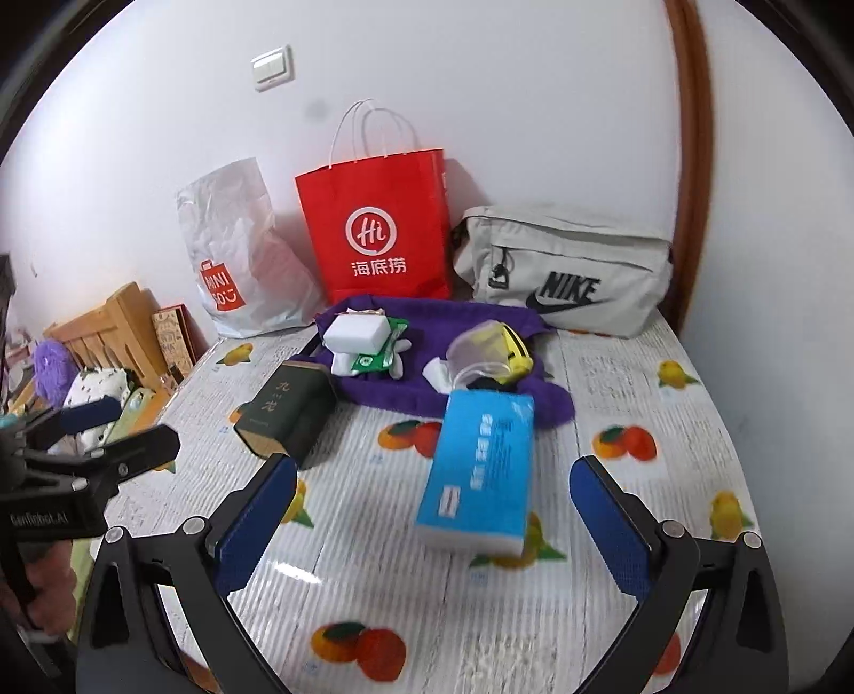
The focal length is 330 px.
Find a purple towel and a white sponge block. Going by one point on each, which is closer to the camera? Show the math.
Purple towel: at (437, 321), depth ≈ 53.9 cm
White sponge block: at (354, 333), depth ≈ 42.6 cm
Compare the depths: 42.6 < 53.9
Answer: white sponge block
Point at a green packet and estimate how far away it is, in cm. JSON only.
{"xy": [366, 362], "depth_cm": 42.9}
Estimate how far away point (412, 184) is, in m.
0.444
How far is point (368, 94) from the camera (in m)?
0.437
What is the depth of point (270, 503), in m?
0.087
